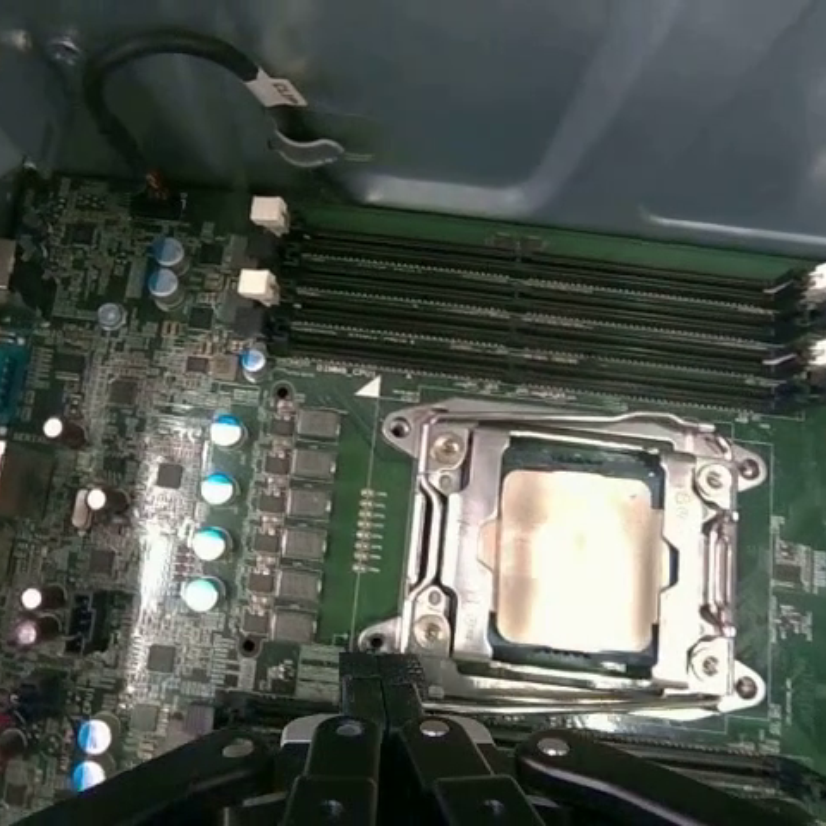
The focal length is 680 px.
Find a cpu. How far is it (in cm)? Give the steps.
Pixel: (580, 548)
Edge pixels: (573, 651), (580, 470)
Size in pixels = √((580 - 573)² + (651 - 470)²) = 181 px
Real size ≈ 4.5 cm
Depth = focal length × real size / size in pixels = 680 × 4.5 / 181 = 16.9 cm
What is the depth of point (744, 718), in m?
0.173
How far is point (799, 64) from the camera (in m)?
0.129
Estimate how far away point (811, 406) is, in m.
0.188
